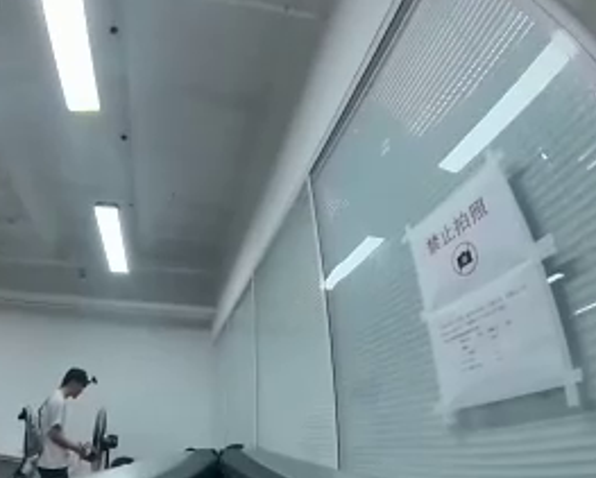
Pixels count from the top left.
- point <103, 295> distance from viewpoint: 12.5ft
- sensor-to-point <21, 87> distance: 6.9ft
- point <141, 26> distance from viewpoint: 6.5ft
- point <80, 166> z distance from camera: 9.7ft
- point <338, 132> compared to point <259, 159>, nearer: point <338, 132>
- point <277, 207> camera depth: 6.8ft
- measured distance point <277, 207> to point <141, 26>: 5.0ft
